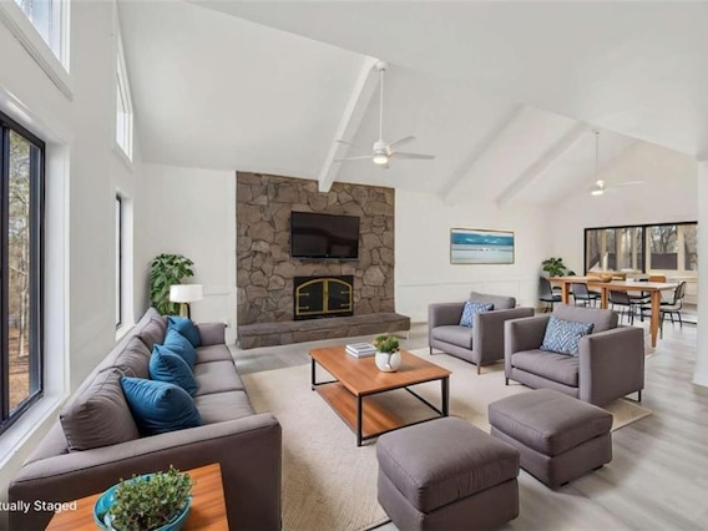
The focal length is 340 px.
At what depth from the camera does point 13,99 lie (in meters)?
1.56

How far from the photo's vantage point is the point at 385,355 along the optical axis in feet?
9.61

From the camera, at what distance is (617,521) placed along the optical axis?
1.73m

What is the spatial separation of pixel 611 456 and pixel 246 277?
4.88 m

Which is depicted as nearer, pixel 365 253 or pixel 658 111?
pixel 658 111

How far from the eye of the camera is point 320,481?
6.94 ft

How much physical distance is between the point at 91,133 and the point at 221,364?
2.10 meters

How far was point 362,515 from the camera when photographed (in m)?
1.84

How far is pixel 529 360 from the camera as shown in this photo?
330cm

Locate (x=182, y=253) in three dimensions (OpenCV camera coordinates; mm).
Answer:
(-2580, -179, 5249)

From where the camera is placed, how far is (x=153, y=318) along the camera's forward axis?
340 centimetres

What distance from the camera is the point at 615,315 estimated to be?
3211 mm

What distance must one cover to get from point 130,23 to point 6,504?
3925 mm

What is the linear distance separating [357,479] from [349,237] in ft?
14.8

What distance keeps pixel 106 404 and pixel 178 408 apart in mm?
309

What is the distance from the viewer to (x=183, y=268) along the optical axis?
4.94m

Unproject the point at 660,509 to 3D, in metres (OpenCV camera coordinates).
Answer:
(1.65, 1.31, 1.81)

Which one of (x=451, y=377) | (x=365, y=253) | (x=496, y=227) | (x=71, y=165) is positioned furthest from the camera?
(x=496, y=227)

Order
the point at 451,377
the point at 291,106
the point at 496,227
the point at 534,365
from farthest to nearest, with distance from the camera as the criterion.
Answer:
the point at 496,227 > the point at 291,106 > the point at 451,377 > the point at 534,365

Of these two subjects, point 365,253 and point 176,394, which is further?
point 365,253

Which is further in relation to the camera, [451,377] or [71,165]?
[451,377]

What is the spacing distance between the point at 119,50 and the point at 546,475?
506 cm

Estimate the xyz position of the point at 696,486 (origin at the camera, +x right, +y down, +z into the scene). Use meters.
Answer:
(2.02, 1.30, 1.98)
